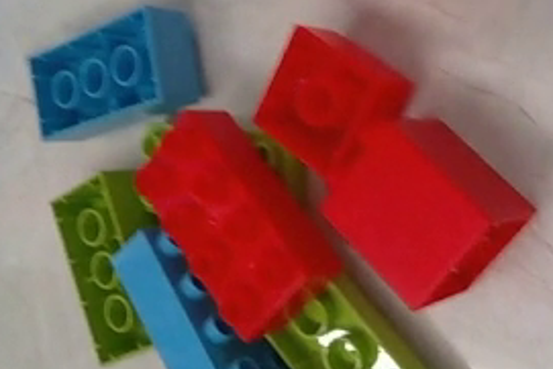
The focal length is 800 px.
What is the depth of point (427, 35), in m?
0.224
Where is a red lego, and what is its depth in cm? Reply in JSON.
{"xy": [419, 202], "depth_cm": 19.6}
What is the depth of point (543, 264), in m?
0.211
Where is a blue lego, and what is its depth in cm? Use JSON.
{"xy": [127, 70], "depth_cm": 27.1}
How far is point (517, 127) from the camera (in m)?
0.212
